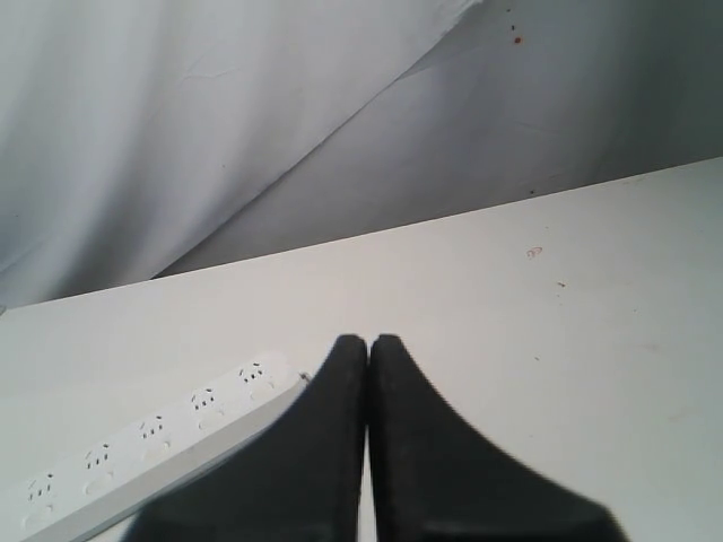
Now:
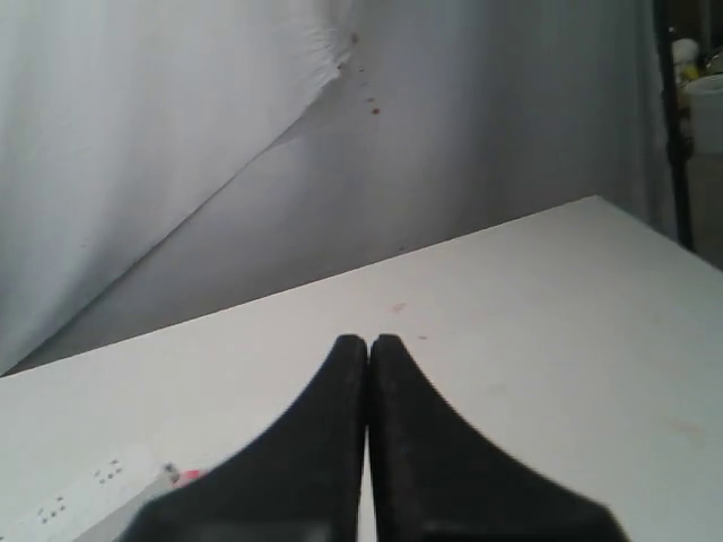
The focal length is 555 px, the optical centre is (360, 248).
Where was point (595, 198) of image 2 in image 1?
out of view
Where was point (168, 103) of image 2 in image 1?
[307, 29]
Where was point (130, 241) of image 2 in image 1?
[264, 166]
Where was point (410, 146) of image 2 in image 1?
[553, 78]
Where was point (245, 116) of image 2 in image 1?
[381, 44]
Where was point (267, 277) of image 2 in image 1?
[388, 209]
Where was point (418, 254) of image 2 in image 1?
[551, 196]
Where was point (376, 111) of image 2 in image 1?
[518, 39]
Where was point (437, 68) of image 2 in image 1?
out of view
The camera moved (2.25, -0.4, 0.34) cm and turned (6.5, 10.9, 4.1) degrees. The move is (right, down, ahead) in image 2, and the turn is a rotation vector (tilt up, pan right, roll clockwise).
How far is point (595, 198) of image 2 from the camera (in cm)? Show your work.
Same point in image 1: out of view, so can't triangulate
Depth by eye ≈ 70.0 cm
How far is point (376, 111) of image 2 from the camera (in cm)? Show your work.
Same point in image 1: (518, 39)
Lens distortion: small
With the camera's turn undone = (518, 39) rotated by (-6.5, -10.9, -4.1) degrees = (393, 107)
Parallax in x = 393 - 376 = 17 px
Pixels from centre = 393 - 360 = 33 px
Depth = (focal length × move right - pixels from centre × move ahead) / parallax = (555 × 2.25 - 33 × 0.34) / 17 = (1248.75 - 11.22) / 17 = 1237.53 / 17 = 72.8 cm
